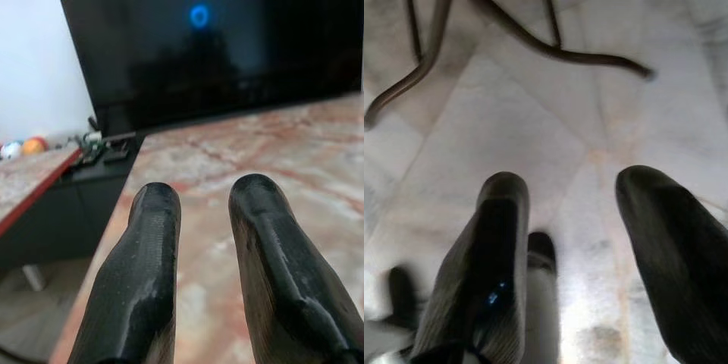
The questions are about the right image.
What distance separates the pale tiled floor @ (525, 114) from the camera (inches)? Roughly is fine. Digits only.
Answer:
26
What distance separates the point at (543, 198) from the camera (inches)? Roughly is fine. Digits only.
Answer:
25
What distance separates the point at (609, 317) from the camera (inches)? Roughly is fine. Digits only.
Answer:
24
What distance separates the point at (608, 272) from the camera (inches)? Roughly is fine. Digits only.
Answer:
24
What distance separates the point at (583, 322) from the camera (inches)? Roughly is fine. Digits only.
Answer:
24
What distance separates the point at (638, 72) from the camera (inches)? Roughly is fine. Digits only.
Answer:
26
